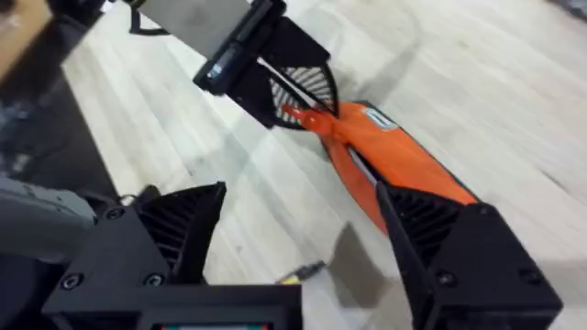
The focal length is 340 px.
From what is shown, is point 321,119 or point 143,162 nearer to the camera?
point 321,119

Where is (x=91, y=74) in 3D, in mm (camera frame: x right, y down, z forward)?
(-426, -177, 692)

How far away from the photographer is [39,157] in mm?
1860

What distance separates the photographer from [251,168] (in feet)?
1.546

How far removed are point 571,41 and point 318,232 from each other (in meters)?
0.336

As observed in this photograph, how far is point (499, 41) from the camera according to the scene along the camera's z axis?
0.371 meters

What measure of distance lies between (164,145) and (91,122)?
0.698 feet

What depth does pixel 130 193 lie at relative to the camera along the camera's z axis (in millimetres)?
559

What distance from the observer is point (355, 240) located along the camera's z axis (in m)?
0.388

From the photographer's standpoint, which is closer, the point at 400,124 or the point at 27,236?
the point at 27,236

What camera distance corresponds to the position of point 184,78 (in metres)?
0.572

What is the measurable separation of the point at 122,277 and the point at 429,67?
38.8cm

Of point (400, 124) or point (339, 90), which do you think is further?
point (339, 90)

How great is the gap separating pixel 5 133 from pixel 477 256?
2649mm

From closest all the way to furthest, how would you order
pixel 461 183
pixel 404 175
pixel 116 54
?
1. pixel 404 175
2. pixel 461 183
3. pixel 116 54

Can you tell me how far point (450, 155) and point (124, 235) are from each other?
0.334 metres

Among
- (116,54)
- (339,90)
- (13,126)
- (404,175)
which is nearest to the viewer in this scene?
(404,175)

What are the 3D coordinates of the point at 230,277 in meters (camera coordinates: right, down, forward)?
(-0.088, 0.155, 0.443)

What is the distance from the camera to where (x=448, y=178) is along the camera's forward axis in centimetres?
31.6

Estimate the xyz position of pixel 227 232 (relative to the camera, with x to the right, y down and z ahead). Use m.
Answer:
(-0.097, 0.099, 0.462)

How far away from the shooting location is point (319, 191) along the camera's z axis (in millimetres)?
420

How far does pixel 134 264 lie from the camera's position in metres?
0.116

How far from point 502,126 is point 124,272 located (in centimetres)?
37.0
